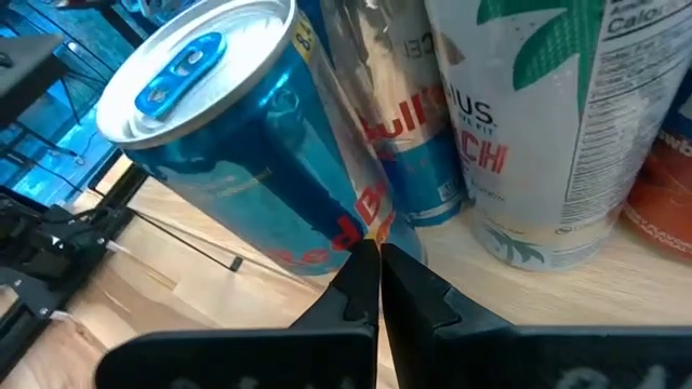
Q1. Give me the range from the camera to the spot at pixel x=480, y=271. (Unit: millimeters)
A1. About 161 mm

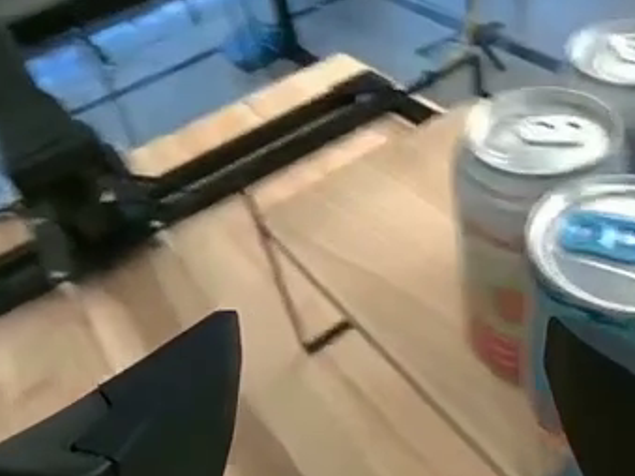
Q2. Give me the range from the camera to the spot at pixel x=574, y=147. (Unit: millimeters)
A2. About 207 mm

